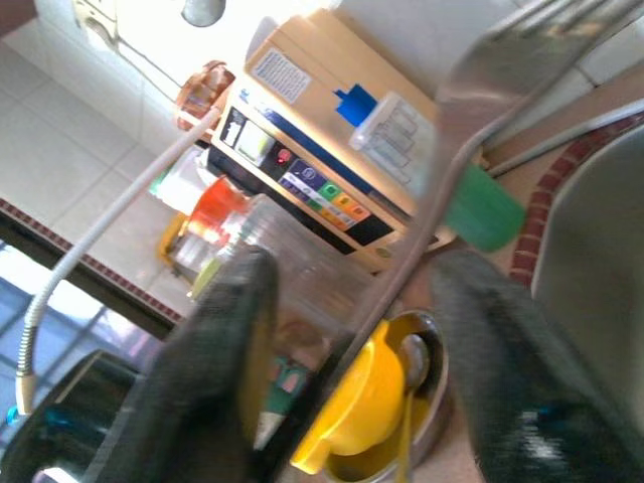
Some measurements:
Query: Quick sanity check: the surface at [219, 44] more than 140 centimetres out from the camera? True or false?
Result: False.
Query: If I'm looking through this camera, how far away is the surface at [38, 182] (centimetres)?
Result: About 86.9 centimetres.
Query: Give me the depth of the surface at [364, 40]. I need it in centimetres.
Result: About 47.0 centimetres.
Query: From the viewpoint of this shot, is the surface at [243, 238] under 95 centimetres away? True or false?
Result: True.
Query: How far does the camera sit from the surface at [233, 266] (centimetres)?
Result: About 8.5 centimetres.
